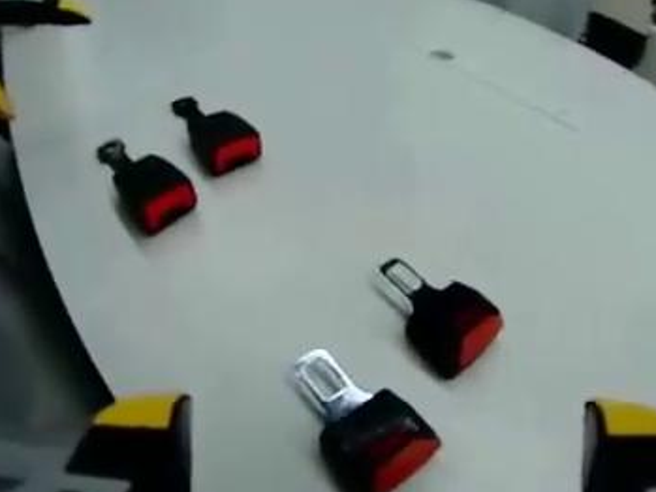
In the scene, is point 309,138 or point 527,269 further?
point 309,138

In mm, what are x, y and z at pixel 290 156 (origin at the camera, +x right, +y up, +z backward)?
(-36, 84, -368)

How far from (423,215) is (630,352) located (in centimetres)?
21.5

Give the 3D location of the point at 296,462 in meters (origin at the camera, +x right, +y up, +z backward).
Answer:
(-0.020, -0.118, -0.194)

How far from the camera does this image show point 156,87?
1.497 feet

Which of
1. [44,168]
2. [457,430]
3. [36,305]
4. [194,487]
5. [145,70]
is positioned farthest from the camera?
[145,70]

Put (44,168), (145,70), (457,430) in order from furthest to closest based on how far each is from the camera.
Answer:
1. (145,70)
2. (44,168)
3. (457,430)

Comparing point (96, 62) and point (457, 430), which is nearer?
point (457, 430)

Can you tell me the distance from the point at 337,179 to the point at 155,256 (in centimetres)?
17.0

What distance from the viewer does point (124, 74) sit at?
48.6 centimetres

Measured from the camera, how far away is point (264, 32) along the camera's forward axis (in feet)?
1.986

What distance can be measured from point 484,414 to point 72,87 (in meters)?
0.631

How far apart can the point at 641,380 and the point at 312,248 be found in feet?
0.929

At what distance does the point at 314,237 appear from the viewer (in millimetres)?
303

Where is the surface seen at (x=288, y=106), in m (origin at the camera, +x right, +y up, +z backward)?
(-0.047, 0.159, -0.434)

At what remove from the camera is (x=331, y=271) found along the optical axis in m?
0.283

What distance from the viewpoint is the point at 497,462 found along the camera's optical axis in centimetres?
19.5

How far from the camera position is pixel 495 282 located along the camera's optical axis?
284 mm

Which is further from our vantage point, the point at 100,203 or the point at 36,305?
the point at 100,203

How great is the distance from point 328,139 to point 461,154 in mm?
141

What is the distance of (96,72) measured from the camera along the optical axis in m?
0.494

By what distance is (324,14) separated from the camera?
0.705 metres

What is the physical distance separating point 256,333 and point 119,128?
11.92 inches
